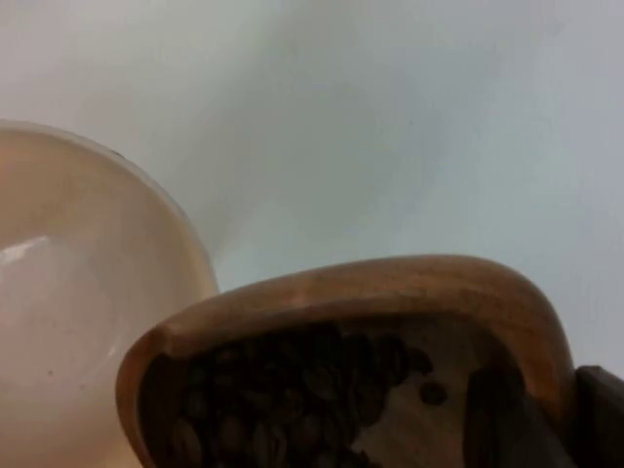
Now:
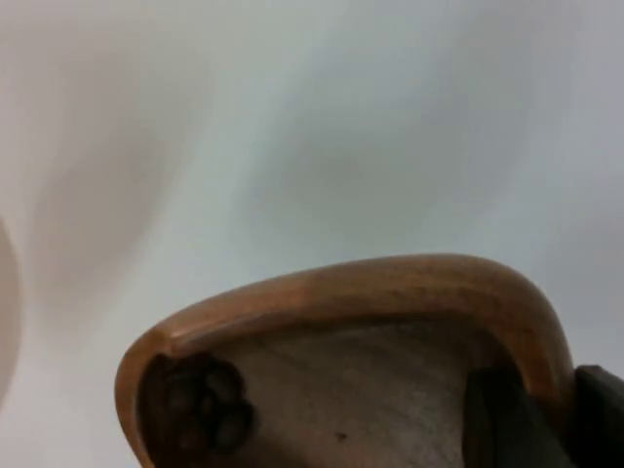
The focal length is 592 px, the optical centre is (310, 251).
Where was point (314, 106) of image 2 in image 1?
[374, 185]
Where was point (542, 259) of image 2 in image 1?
hidden
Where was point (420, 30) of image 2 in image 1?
[451, 151]
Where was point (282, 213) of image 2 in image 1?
[340, 255]
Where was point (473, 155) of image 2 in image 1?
[472, 239]
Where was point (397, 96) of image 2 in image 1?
[430, 190]
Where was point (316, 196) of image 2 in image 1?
[366, 248]
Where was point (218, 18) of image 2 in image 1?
[318, 109]
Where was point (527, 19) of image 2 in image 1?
[515, 159]
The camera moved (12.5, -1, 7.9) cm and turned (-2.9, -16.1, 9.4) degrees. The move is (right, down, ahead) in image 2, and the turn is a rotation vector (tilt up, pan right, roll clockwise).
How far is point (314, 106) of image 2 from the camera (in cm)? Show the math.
Same point in image 1: (374, 185)
Lens distortion: small
Without the rotation = (374, 185) rotated by (2.9, 16.1, -9.4) degrees = (537, 124)
Disparity in x = 537 - 314 = 223 px
Pixels from centre = 537 - 310 = 227 px
Depth = (focal length * move right - pixels from centre * move ahead) / disparity = (592 * 12.5 - 227 * 7.9) / 223 = (7400 - 1793.3) / 223 = 5606.7 / 223 = 25.1 cm
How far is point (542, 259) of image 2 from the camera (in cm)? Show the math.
Same point in image 1: hidden, so can't triangulate
Depth by eye ~ 24.1 cm
